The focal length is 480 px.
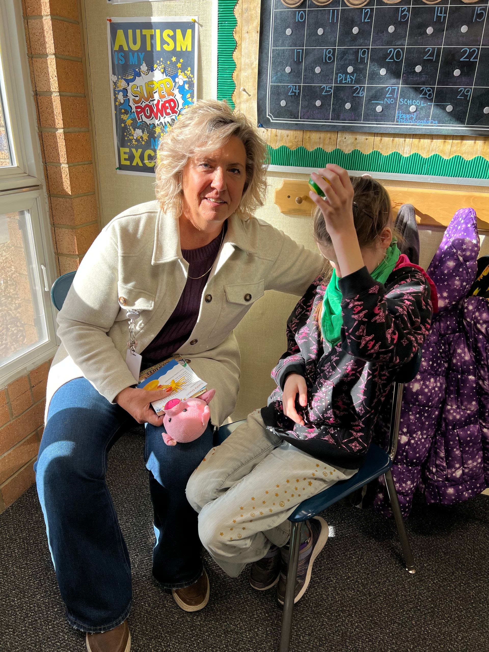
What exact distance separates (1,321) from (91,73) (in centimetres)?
105

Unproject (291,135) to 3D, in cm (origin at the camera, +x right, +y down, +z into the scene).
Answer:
(17, -69, 174)

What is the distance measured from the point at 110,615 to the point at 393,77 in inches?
71.8

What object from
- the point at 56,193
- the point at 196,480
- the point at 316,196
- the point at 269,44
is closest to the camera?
the point at 316,196

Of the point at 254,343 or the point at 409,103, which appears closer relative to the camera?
the point at 409,103

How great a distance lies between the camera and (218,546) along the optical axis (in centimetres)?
125

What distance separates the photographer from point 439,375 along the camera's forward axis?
1587 millimetres

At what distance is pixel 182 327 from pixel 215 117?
2.12 ft

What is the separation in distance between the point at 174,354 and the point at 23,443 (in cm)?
82

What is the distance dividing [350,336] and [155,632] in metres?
1.08

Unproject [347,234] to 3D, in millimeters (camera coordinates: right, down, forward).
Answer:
(222, -199, 1040)

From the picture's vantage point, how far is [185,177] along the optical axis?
145 cm

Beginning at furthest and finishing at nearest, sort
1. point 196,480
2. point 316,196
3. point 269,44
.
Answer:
point 269,44 → point 196,480 → point 316,196

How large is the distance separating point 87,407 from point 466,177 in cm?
141

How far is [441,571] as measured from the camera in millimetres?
1644

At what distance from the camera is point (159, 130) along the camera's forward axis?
1.89m

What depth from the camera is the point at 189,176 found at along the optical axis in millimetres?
1428

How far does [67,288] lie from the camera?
5.57ft

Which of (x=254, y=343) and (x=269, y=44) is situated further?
(x=254, y=343)

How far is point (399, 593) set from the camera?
1.57m

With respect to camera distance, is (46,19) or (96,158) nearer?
(46,19)

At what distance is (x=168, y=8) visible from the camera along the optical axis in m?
1.74

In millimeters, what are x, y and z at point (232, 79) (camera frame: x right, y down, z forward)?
(-45, -898, 1746)
